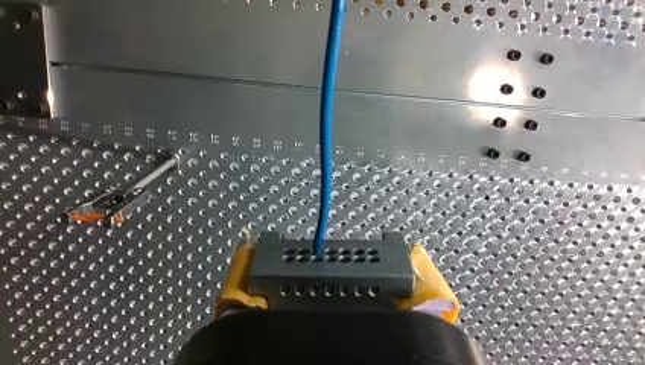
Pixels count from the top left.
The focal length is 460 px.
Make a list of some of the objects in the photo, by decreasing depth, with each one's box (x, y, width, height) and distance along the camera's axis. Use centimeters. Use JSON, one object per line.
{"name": "black screw", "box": [0, 100, 15, 11], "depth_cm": 41.7}
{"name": "black metal plate", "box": [0, 2, 50, 117], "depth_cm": 41.5}
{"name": "black screw", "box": [24, 9, 16, 14], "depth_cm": 39.8}
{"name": "silver metal tool", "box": [61, 154, 119, 74], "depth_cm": 31.0}

